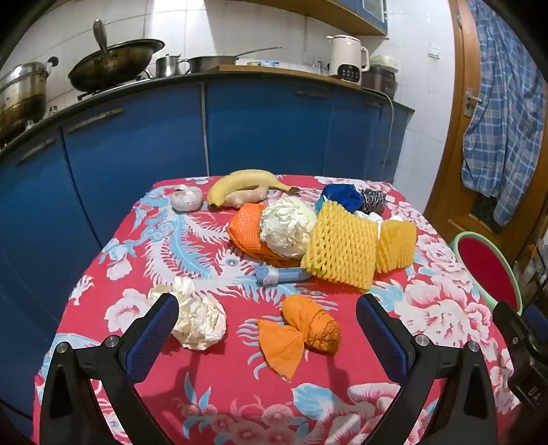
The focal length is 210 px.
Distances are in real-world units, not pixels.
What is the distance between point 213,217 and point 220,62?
0.67 metres

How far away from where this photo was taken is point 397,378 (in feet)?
0.18

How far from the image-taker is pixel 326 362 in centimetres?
14.7

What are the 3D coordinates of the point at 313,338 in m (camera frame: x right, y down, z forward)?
(0.034, 0.082, 0.149)

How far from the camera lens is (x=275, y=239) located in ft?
0.67

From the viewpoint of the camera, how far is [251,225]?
0.787 feet

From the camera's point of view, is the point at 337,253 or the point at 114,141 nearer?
the point at 337,253

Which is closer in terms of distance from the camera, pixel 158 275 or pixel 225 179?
pixel 158 275

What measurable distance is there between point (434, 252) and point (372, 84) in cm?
117.4

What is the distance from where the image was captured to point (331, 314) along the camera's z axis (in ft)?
0.60

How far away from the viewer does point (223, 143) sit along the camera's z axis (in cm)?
54.6

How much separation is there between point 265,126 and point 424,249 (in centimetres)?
53.5

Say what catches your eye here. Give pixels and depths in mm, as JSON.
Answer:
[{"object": "tabletop", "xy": [212, 404], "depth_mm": 116}]

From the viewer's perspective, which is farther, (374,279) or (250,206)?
(250,206)

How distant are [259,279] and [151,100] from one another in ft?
1.59

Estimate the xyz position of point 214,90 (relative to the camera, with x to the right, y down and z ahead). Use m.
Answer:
(-0.143, -0.371, 0.443)

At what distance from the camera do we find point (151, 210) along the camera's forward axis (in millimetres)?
333

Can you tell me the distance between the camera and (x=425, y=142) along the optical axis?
0.95m
